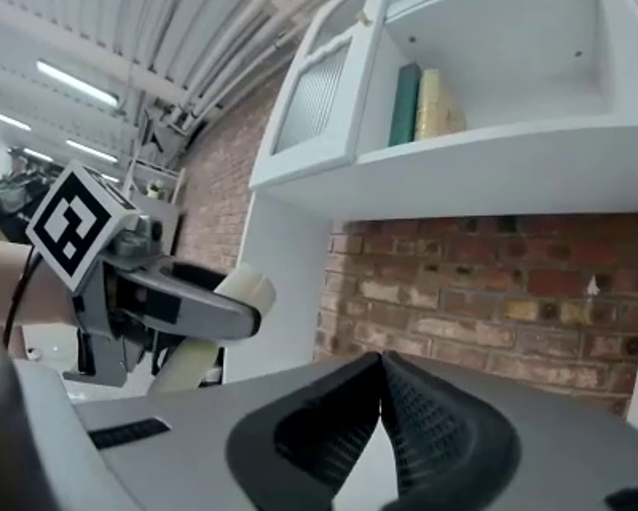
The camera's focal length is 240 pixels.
### what is distance of the spot at pixel 370,90 to the camera
33.4 cm

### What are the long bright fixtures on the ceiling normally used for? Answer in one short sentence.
They are used to light up the room.

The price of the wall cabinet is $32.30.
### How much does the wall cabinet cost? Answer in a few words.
It costs $32.30.

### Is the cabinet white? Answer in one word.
Yes

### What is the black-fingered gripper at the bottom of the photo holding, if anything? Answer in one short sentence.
It is not holding anything, as its fingers are closed together.

